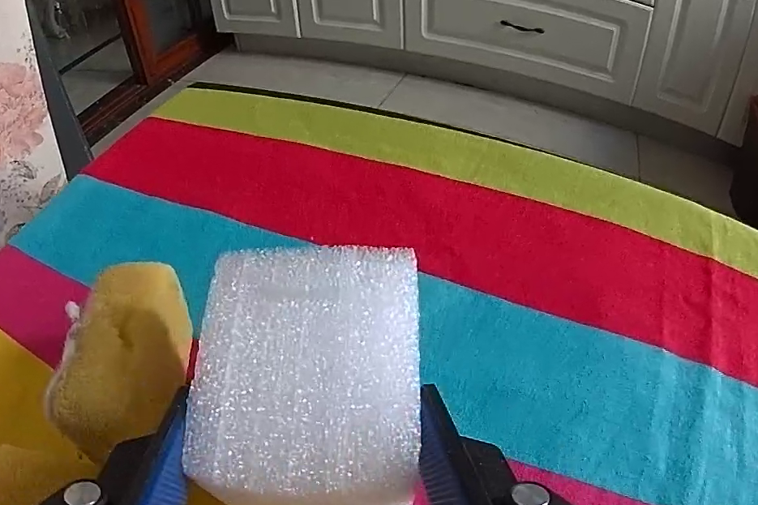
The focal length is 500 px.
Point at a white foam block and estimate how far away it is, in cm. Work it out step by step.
Position in the image: (306, 387)
Edges: (191, 389), (418, 389)
Span in pixels = 418 − 191 = 227 px
Real span ≈ 5.1 cm
Distance = focal length × real span / span in pixels = 500 × 5.1 / 227 = 11.2 cm
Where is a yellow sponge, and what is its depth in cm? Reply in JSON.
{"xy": [117, 380], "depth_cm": 13.3}
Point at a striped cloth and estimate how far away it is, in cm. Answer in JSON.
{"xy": [644, 351], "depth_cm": 16.7}
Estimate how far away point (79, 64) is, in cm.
207.3
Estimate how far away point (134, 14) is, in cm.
158.5
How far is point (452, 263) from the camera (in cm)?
20.9
